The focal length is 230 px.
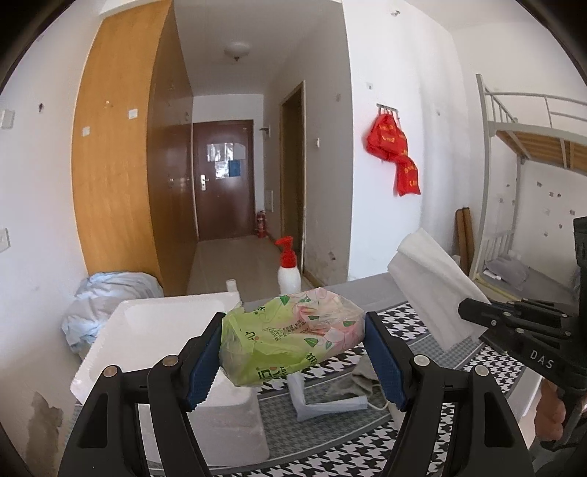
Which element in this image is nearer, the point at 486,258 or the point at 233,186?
the point at 486,258

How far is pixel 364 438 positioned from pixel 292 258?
0.314m

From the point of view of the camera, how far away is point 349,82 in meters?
1.159

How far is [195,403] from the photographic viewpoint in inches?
2.53

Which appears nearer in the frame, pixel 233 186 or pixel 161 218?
pixel 161 218

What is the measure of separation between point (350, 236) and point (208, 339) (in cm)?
149.2

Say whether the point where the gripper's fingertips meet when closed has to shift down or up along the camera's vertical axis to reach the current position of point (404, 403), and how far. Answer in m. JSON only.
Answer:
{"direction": "down", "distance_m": 0.017}

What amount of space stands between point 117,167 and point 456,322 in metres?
1.540

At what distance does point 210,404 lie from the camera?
12.9 centimetres

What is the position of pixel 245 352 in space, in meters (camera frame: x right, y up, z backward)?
(-0.020, -0.038, -0.082)

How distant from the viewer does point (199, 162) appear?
3246 mm

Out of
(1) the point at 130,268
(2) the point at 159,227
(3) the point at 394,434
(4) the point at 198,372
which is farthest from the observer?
(2) the point at 159,227

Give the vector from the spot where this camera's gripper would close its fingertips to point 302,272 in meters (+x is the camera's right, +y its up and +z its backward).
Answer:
(0.079, -0.150, -2.292)

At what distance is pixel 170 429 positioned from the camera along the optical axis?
0.041 meters

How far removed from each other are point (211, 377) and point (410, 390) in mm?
81

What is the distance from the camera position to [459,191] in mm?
1790

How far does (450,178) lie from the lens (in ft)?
5.530

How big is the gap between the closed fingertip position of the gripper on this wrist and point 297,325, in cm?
2.6

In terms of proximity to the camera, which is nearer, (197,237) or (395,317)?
(395,317)

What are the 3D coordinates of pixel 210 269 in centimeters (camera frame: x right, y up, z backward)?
(-101.0, -17.1, -257.5)

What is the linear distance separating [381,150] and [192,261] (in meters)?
2.456

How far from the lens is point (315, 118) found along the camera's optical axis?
169.3 cm

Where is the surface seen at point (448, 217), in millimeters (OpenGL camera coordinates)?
(1496, 373, -1823)

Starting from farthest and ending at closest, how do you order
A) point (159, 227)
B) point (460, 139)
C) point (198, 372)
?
point (460, 139), point (159, 227), point (198, 372)

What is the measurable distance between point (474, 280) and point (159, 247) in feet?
7.051

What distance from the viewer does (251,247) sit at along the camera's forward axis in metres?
3.331

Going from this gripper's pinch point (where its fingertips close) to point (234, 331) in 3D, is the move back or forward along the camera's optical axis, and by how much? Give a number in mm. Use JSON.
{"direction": "back", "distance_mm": 40}
